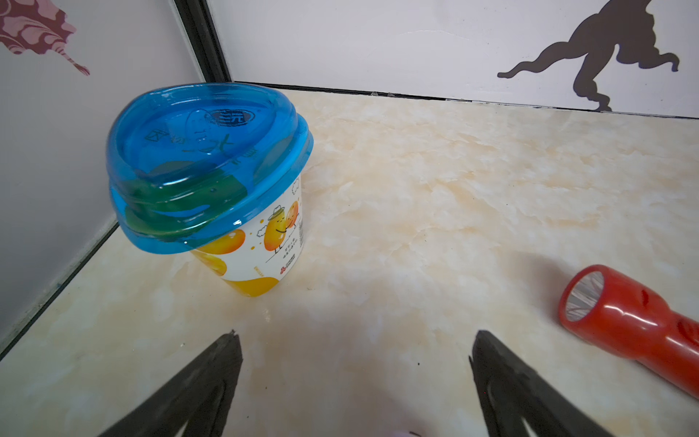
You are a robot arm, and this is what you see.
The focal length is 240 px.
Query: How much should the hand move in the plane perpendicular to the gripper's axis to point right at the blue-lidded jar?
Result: Shift it 6.5 cm to the left and 6.1 cm up.
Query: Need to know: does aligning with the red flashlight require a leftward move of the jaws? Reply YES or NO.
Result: NO.
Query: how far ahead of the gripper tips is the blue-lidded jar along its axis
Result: Approximately 5.0 cm.
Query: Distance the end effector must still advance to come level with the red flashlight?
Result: 3.7 cm in the pointing direction.
